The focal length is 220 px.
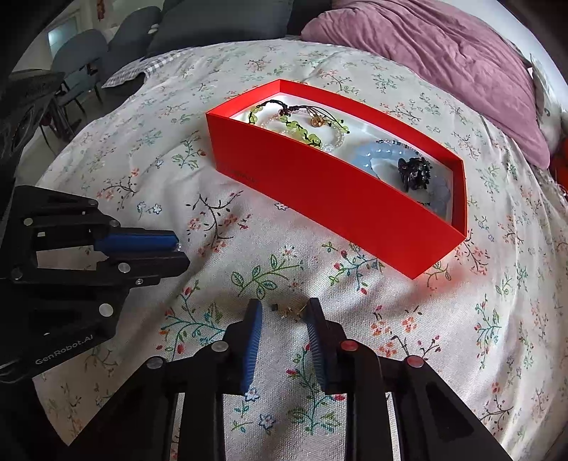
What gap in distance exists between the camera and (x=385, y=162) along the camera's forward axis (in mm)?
134

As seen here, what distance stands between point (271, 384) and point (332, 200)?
0.109 metres

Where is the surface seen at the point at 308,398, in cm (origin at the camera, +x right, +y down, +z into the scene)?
(1.2, 7.9, 9.6)

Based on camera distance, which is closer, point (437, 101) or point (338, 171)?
point (338, 171)

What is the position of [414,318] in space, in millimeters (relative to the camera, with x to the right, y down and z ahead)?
(81, 43, 114)

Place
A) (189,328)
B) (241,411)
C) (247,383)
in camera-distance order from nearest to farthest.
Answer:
(247,383)
(241,411)
(189,328)

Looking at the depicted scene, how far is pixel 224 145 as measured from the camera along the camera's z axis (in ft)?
0.458

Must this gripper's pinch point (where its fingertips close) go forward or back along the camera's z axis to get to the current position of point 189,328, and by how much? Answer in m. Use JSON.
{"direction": "back", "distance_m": 0.018}

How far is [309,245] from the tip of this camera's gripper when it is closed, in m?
0.043

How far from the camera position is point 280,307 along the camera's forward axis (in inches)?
4.80

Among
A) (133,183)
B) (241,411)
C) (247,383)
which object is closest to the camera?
(247,383)

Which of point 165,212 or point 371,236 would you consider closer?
point 371,236

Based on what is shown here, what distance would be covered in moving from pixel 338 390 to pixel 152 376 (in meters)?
0.066

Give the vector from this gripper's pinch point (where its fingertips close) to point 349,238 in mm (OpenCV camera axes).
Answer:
(41, -44, 11)

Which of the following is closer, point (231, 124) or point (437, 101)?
point (231, 124)

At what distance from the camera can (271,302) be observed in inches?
4.85

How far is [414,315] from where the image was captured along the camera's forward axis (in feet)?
0.379

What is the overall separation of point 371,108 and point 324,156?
91 millimetres

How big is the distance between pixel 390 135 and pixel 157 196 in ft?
0.640

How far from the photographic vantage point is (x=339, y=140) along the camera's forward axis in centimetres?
14.4

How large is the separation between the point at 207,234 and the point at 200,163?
77 mm

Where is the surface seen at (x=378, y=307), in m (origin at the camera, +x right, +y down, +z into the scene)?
(0.056, 0.035, 0.119)

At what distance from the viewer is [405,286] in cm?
12.7

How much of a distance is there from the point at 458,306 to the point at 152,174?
26.7cm

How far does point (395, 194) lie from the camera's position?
3.75 inches

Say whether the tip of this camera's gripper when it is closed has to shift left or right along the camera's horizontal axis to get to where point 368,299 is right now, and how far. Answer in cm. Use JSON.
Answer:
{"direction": "right", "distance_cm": 4.9}

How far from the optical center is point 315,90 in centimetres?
15.3
